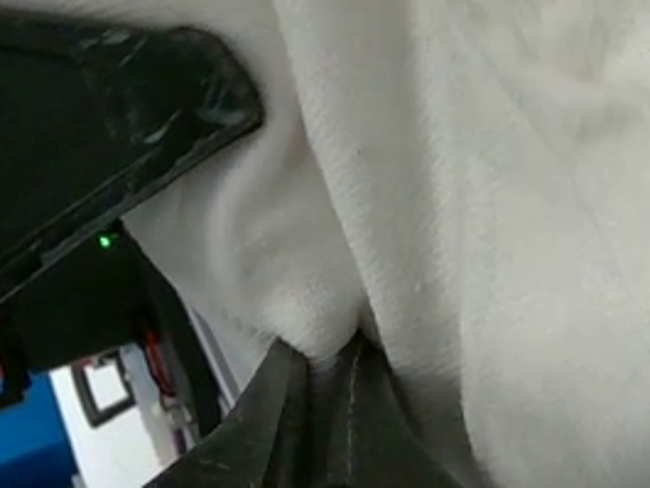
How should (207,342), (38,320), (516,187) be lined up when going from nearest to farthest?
(516,187) < (207,342) < (38,320)

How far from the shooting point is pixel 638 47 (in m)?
0.074

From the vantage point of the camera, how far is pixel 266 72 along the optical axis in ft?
0.427

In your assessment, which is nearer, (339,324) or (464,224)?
(464,224)

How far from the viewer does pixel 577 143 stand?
0.282ft

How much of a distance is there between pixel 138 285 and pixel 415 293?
0.341m

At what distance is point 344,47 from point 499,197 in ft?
0.080

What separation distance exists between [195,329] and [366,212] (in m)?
0.288

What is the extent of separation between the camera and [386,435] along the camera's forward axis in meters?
0.101

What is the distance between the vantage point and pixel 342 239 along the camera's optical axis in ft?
0.455

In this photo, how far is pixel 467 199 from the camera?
105 millimetres

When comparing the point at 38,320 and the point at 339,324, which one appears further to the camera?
the point at 38,320

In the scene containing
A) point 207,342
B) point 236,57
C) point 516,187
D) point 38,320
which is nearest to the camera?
point 516,187

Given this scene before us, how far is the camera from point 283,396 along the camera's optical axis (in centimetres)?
11.5

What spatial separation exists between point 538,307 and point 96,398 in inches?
78.05

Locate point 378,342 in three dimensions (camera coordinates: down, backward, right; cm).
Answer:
(1.4, -13.6, 0.8)

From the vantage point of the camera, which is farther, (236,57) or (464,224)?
(236,57)

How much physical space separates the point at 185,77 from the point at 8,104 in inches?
0.94

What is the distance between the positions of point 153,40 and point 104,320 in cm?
33.8

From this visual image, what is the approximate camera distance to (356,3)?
0.342 ft

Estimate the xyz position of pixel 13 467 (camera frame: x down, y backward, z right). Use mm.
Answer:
(553, -2418, -770)

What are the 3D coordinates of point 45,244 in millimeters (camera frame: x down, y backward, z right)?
(0, -132, -38)

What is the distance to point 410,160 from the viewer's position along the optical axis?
0.361 feet
